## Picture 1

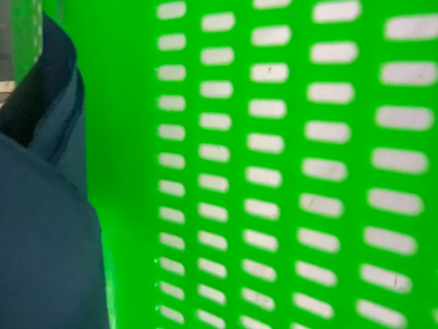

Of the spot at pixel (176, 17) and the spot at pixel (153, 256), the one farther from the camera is the spot at pixel (153, 256).
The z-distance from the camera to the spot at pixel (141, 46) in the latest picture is 12.1 cm.
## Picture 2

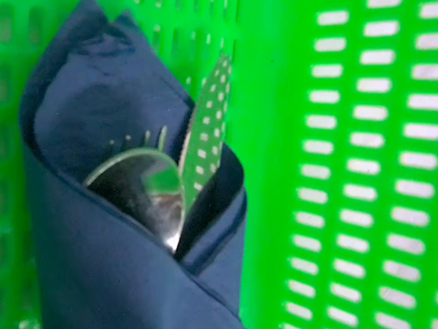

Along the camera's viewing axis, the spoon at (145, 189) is 9.1 cm out.
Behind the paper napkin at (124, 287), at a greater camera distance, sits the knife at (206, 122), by 3.3 cm.
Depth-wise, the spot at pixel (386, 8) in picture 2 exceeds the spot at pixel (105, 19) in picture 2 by 5.6 cm.
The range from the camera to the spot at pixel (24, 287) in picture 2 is 8.7 cm.
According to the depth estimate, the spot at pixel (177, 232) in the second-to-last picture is 13.4 cm from the camera.
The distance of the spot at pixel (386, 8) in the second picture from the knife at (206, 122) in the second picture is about 7.0 cm.
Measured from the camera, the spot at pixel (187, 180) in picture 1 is 12.8 cm away.
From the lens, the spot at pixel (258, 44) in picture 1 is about 10.3 cm away.
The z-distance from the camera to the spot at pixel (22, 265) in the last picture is 8.6 cm.
